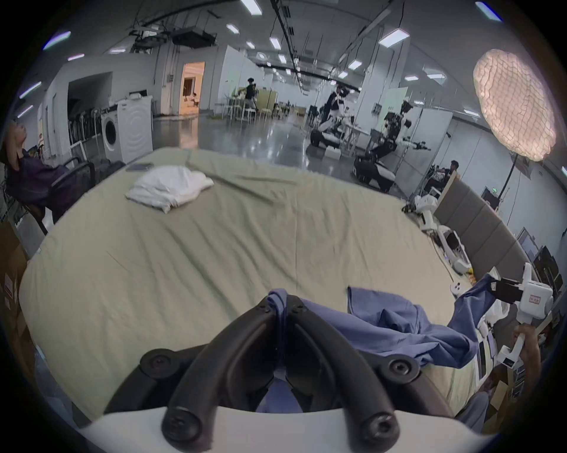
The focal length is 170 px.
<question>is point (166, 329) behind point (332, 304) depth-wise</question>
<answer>no</answer>
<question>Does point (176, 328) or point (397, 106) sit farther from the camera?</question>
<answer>point (397, 106)</answer>
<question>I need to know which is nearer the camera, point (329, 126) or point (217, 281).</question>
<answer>point (217, 281)</answer>
